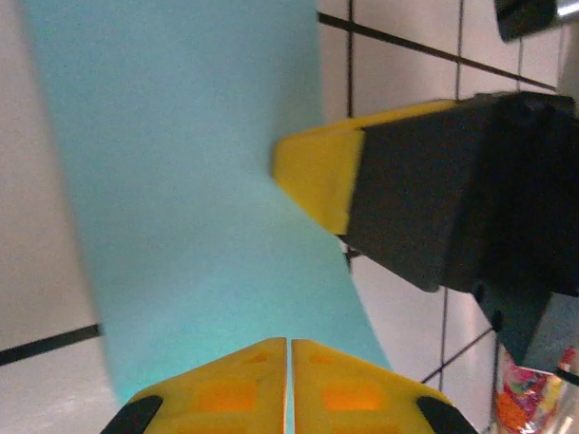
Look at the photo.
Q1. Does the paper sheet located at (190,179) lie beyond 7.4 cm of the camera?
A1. yes

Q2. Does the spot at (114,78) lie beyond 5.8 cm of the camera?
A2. yes

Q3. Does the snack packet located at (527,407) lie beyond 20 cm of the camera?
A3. yes

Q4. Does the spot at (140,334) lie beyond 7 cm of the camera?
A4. yes

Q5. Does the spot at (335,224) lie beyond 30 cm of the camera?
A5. no

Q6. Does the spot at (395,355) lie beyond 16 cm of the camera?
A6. yes

